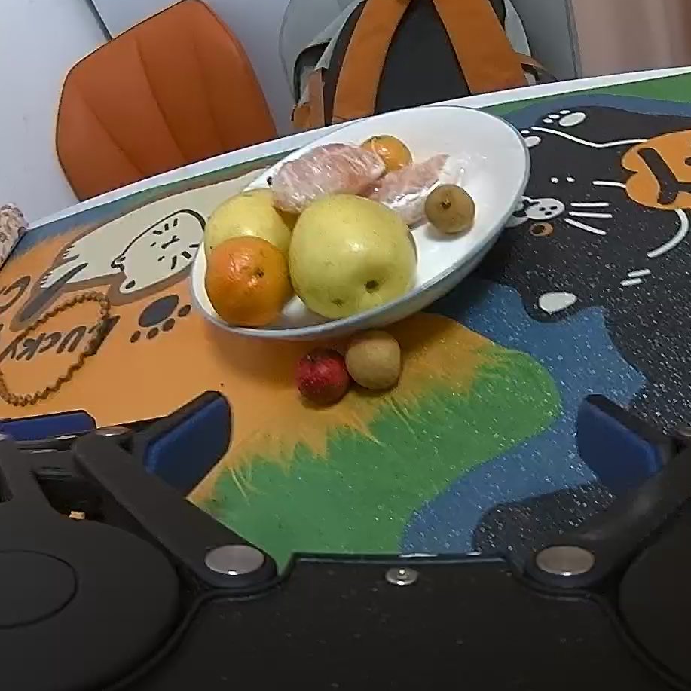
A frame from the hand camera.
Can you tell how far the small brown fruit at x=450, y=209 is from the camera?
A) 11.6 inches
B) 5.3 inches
A
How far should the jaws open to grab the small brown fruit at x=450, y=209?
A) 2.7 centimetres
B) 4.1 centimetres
A
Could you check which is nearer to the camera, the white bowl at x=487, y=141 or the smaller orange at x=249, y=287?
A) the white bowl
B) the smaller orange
B
